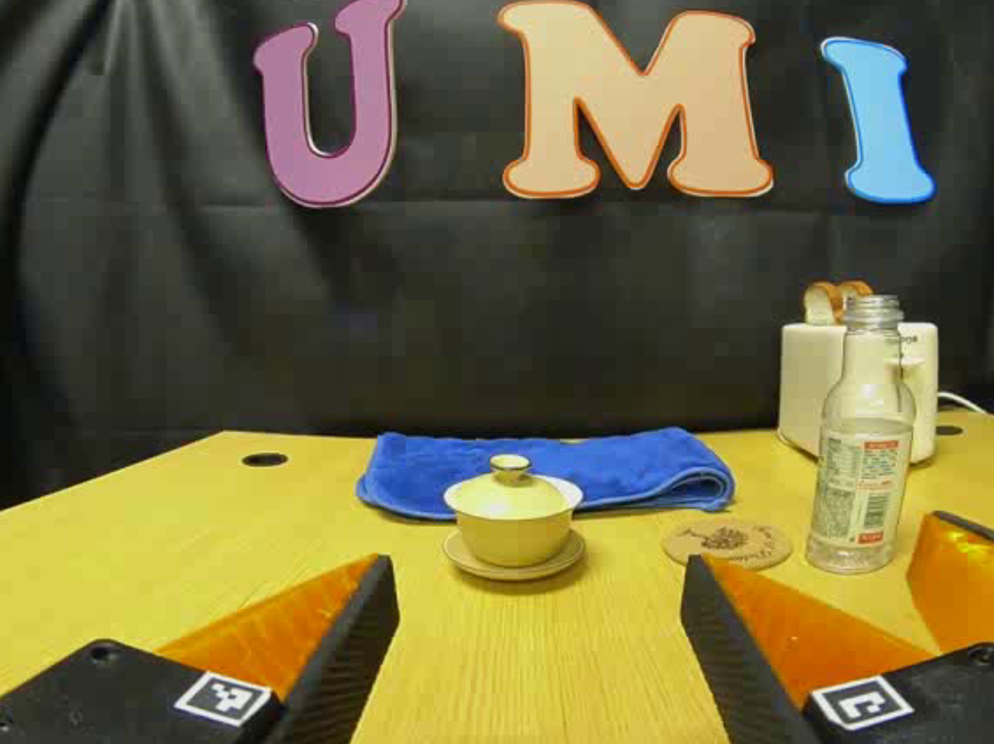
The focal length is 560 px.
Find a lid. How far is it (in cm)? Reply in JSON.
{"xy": [503, 495], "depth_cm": 31.5}
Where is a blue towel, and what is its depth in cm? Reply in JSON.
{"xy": [652, 469], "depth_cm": 44.7}
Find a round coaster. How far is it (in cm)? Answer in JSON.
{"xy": [745, 544], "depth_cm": 32.9}
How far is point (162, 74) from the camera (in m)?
0.648
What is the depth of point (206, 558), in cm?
30.2
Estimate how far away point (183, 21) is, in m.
0.645
